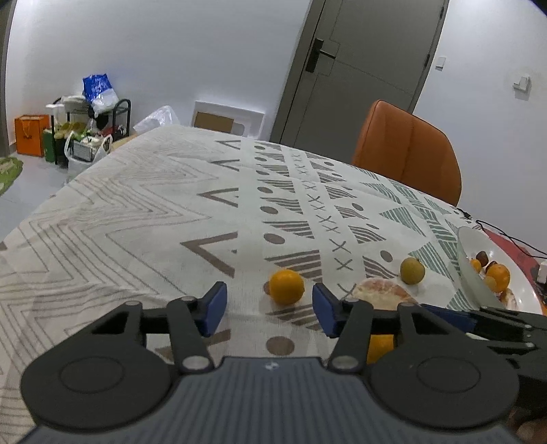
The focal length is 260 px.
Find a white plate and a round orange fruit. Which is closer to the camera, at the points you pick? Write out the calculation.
White plate: pixel (471, 241), depth ≈ 29.9 cm
Round orange fruit: pixel (285, 282), depth ≈ 16.1 cm
Compare the depths: 16.1 < 29.9
Closer: round orange fruit
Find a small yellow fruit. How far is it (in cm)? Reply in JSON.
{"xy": [413, 272], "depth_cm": 21.3}
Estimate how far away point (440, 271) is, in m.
0.251
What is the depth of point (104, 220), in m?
0.177
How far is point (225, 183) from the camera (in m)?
0.273
